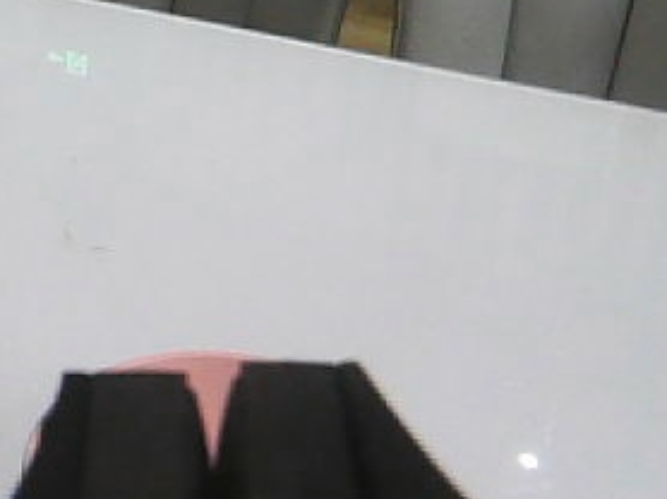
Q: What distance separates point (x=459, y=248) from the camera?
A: Roughly 688 mm from the viewpoint.
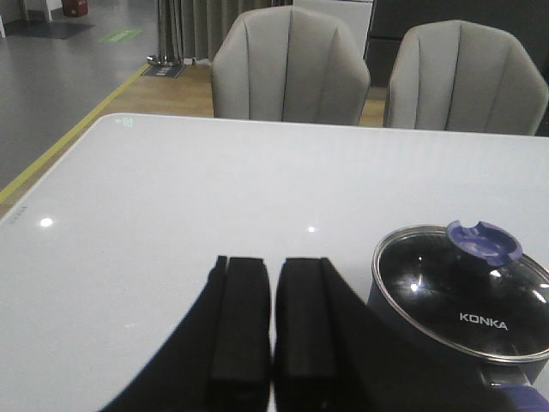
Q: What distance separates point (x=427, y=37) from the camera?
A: Roughly 1286 mm from the viewpoint.
